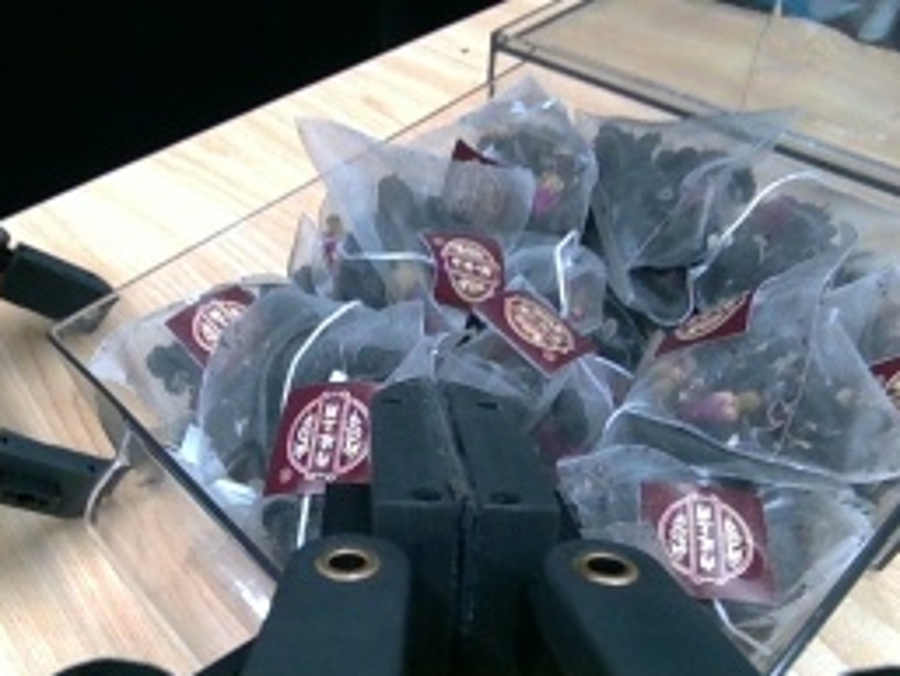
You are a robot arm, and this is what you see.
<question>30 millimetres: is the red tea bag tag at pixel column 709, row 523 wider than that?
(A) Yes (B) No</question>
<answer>(B) No</answer>
